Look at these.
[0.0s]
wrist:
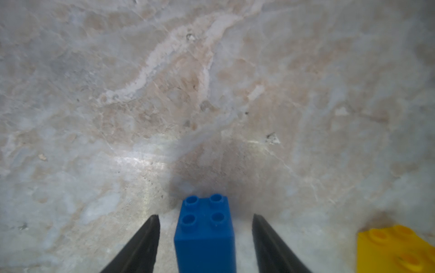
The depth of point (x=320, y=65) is 87mm.
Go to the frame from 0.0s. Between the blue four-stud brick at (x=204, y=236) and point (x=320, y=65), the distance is 111mm.
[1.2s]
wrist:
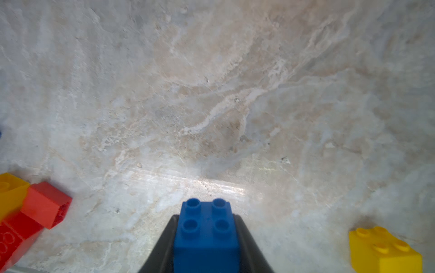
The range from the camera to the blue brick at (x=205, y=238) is 75mm.
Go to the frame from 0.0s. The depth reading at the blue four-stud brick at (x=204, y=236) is 83mm.
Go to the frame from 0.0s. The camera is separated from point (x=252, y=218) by 111mm.
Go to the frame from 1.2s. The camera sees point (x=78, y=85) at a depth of 161mm.
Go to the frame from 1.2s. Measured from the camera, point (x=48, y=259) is 192mm away.
